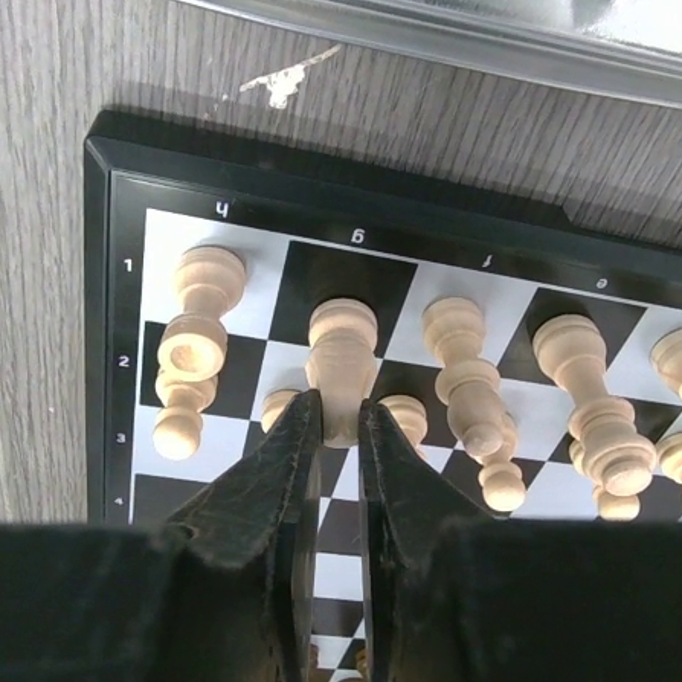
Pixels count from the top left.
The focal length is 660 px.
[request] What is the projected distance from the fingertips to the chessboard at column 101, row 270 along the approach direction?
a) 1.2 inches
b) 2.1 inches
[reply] a
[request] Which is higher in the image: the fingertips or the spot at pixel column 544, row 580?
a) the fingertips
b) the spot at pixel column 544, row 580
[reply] a
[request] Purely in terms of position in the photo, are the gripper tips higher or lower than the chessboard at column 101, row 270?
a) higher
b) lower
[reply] b
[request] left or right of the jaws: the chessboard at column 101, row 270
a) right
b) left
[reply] b
